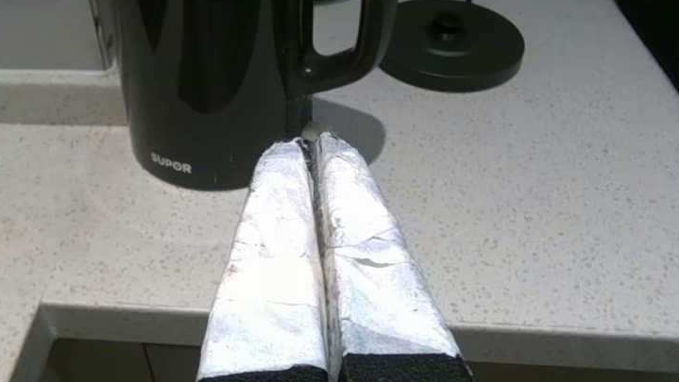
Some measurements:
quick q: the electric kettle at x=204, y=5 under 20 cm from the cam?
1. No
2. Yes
1. No
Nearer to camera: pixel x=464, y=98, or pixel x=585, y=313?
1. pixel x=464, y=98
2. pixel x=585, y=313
2. pixel x=585, y=313
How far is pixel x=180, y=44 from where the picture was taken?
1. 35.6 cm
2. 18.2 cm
1. 35.6 cm
